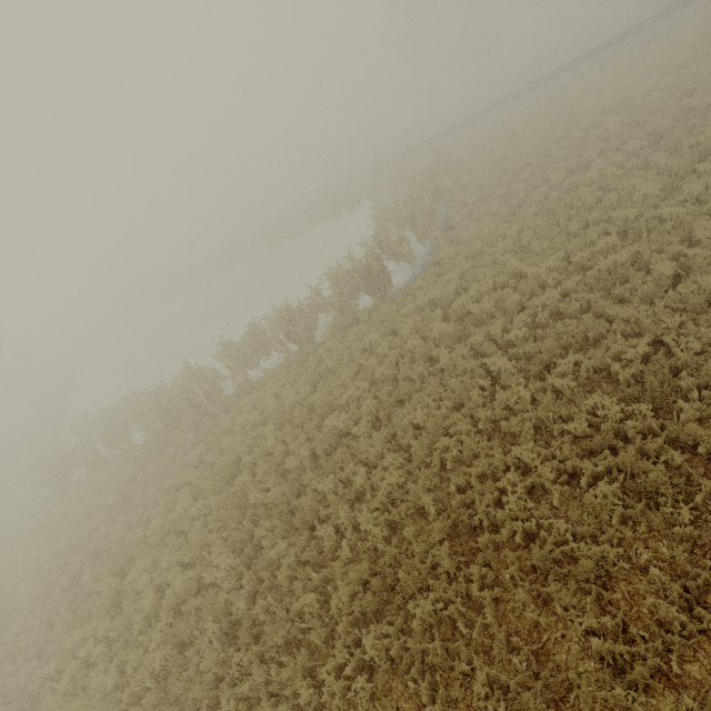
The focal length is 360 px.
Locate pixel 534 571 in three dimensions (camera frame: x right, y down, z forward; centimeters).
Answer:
(297, 358, 589)

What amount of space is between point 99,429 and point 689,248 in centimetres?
2433

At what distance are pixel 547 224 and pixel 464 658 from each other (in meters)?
13.2

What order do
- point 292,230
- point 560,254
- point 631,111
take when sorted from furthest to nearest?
point 292,230 > point 631,111 > point 560,254

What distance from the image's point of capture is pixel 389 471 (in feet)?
27.9

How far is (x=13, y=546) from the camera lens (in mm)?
16016

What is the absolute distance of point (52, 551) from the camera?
1407 cm

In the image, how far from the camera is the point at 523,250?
42.1ft

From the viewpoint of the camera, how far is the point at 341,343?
1404 centimetres

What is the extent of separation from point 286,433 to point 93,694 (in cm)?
729

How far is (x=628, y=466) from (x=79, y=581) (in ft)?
52.8

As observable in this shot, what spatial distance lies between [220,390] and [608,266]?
15.3m

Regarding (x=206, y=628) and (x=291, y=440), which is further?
(x=291, y=440)

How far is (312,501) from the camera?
8.92 meters

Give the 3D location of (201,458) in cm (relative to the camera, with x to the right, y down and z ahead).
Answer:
(-572, 382, 1321)

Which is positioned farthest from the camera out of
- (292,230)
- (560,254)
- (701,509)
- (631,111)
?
(292,230)

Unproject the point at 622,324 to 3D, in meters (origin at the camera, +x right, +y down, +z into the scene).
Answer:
(5.96, -0.68, 7.93)

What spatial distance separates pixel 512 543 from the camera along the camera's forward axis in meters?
6.30

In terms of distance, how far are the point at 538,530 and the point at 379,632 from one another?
3.31m

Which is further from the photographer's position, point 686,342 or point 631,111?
point 631,111

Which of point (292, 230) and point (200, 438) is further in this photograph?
point (292, 230)

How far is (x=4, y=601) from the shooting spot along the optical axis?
1279cm
